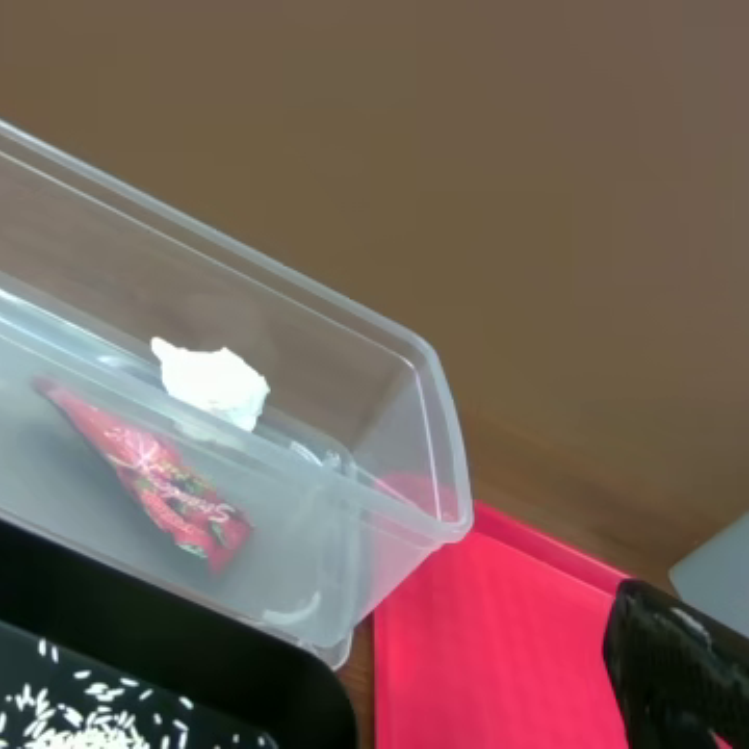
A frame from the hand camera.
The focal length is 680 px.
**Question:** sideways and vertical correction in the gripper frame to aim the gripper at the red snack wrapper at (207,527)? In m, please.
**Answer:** The alignment correction needed for the red snack wrapper at (207,527) in the gripper's own frame is 0.03 meters to the left and 0.11 meters down.

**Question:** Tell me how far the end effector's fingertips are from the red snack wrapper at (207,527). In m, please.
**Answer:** The fingertips are 0.19 meters from the red snack wrapper at (207,527).

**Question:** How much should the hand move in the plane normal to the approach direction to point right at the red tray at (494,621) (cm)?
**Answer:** Aligning the claw with the red tray at (494,621) in the end effector's frame takes 12 centimeters to the right and 23 centimeters down.

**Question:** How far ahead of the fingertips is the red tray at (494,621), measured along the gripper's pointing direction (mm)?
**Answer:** I'd say 221 millimeters.

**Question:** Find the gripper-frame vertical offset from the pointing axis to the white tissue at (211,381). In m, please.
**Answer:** The TCP, moving up or down in gripper coordinates to center on the white tissue at (211,381), needs to go 0.10 meters down.

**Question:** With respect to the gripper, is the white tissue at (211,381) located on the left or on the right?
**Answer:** I'm going with left.

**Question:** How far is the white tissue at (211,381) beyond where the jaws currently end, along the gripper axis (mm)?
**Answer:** Still 266 millimeters.

